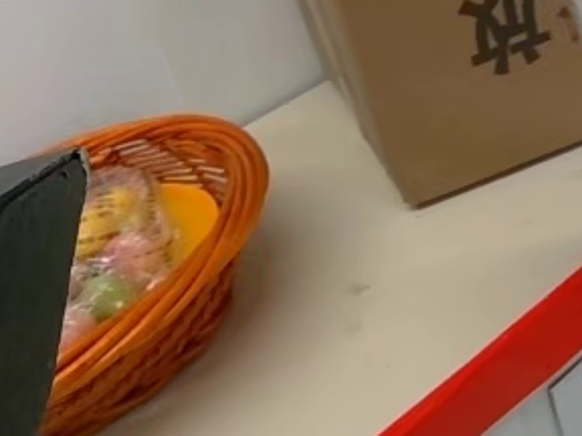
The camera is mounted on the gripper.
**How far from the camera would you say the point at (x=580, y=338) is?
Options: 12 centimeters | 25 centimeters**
25 centimeters

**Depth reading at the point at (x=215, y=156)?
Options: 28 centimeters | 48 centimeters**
48 centimeters

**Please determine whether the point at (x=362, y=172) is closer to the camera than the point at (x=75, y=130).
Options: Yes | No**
Yes

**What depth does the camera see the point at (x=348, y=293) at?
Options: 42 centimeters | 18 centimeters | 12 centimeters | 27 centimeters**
42 centimeters

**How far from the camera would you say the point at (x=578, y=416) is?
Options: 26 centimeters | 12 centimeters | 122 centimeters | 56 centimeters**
26 centimeters

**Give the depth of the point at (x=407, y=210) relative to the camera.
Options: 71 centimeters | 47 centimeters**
47 centimeters

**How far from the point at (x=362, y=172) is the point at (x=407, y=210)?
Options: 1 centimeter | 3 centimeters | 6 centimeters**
6 centimeters

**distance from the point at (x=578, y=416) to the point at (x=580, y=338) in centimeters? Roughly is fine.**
3 centimeters

